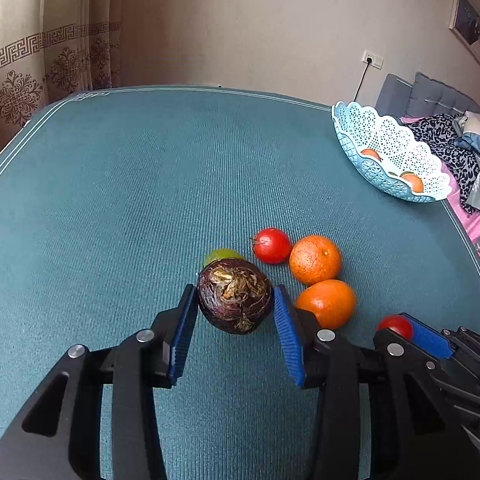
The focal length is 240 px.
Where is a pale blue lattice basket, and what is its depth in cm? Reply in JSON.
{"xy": [359, 127], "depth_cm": 33.8}
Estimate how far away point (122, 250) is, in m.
0.17
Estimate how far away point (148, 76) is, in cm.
108.8
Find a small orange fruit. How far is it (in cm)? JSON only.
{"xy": [331, 300], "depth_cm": 13.5}
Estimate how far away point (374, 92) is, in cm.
126.3
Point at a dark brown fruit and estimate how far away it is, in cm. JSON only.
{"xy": [235, 293], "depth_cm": 11.0}
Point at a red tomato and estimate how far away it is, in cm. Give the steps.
Pixel: (271, 243)
Endpoints: (252, 246), (290, 245)
Size in pixels = √((290 - 252)² + (246 - 245)²) = 38 px
True size ≈ 2.9 cm
Distance = focal length × true size / size in pixels = 240 × 2.9 / 38 = 18.3 cm
